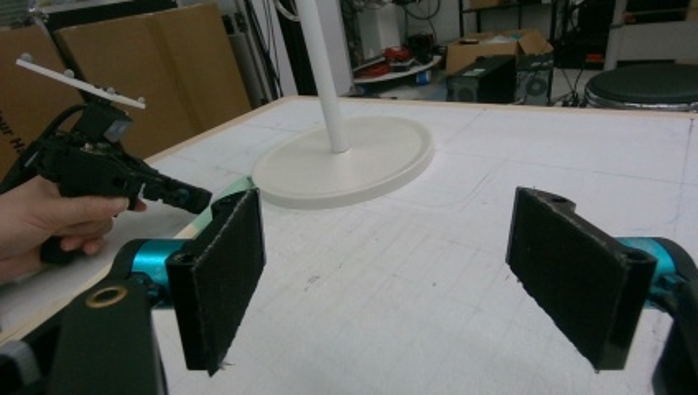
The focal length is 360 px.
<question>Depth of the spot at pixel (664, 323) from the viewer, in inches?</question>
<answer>6.9 inches</answer>
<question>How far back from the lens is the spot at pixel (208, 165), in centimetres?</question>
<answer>48.8 centimetres</answer>
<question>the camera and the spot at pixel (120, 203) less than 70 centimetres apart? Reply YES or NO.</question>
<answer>YES</answer>
